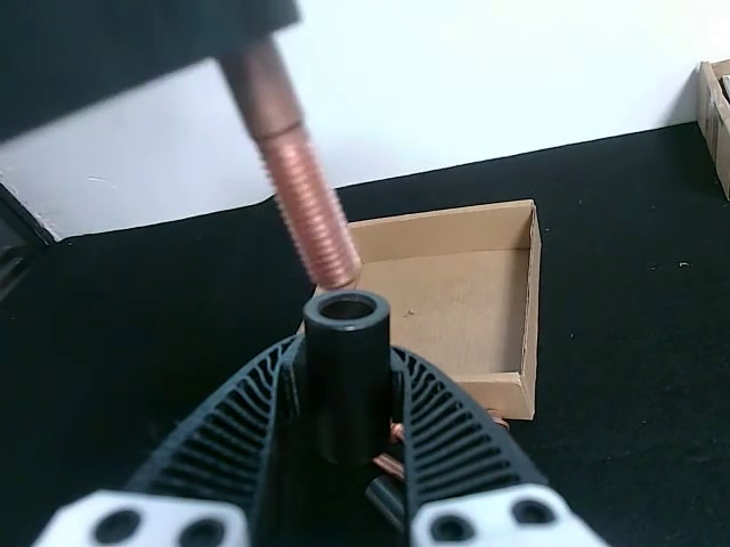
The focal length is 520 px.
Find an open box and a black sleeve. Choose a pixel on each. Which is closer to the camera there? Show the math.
Open box: pixel (452, 298), depth ≈ 38.1 cm
Black sleeve: pixel (342, 365), depth ≈ 11.4 cm
Comparison: 11.4 < 38.1
Closer: black sleeve
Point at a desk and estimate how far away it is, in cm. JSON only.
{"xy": [639, 298], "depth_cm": 32.8}
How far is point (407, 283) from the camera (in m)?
0.408
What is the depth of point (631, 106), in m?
0.426
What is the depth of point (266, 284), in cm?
48.2
